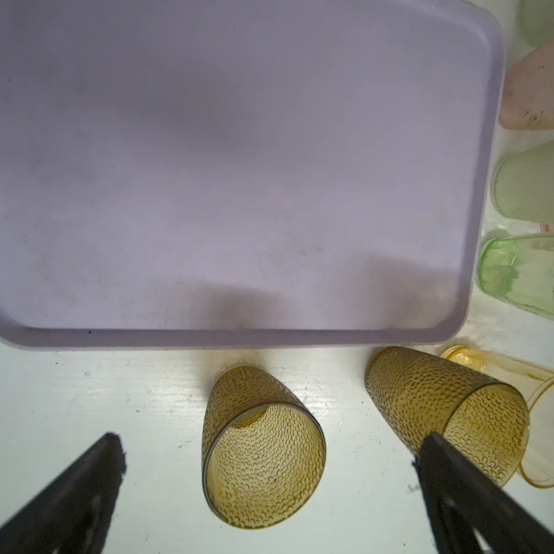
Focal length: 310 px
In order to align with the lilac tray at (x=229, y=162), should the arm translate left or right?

Left.

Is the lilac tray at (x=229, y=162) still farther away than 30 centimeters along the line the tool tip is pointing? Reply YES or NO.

NO.

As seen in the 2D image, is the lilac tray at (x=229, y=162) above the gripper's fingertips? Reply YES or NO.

YES.

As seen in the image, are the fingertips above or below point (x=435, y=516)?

Above.

